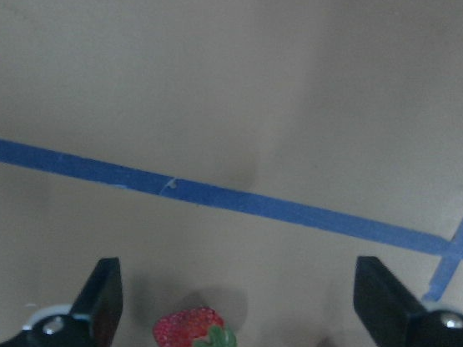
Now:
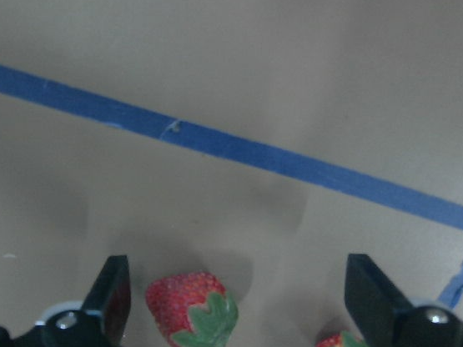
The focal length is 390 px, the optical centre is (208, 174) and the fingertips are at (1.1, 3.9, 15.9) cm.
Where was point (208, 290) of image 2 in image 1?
[209, 323]
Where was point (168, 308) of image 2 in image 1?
[175, 342]
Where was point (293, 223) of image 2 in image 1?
[280, 257]
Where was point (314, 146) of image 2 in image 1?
[292, 191]
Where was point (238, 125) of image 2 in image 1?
[226, 179]
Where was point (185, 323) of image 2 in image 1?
out of view
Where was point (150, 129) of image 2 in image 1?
[151, 187]
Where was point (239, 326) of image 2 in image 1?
out of view
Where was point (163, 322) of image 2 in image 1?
out of view
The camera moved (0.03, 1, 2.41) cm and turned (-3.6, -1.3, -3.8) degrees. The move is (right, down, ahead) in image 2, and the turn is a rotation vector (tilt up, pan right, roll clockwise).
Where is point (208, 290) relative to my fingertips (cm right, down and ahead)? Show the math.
Match in image 1: (209, 323)
Lens distortion: small
Corrected for the turn = (209, 323) rotated by (3.6, 1.3, 3.8) degrees = (209, 296)
Shift in y = 296 - 290 = 6 px, too small to triangulate
Estimated depth: about 14.7 cm
Right of the camera = (x - centre x) * depth / focal length = (208 - 208) * 14.7 / 390 = 0.0 cm
Down from the camera = (y - centre y) * depth / focal length = (290 - 174) * 14.7 / 390 = 4.4 cm
Offset = (right, down, depth) - fingertips = (0.0, 4.4, 14.7) - (1.1, 3.9, 15.9) = (-1.1, 0.5, -1.2) cm
Would closing now pinch that exact spot? yes
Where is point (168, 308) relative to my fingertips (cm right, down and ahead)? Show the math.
Match in image 1: (175, 342)
Lens distortion: small
Corrected for the turn = (175, 342) rotated by (3.6, 1.3, 3.8) degrees = (175, 311)
Shift in x = 175 - 168 = 7 px, too small to triangulate
Estimated depth: about 14.5 cm
Right of the camera = (x - centre x) * depth / focal length = (168 - 208) * 14.5 / 390 = -1.5 cm
Down from the camera = (y - centre y) * depth / focal length = (308 - 174) * 14.5 / 390 = 5.0 cm
Offset = (right, down, depth) - fingertips = (-1.5, 5.0, 14.5) - (1.1, 3.9, 15.9) = (-2.6, 1.1, -1.4) cm
Would closing now pinch that exact spot? maybe
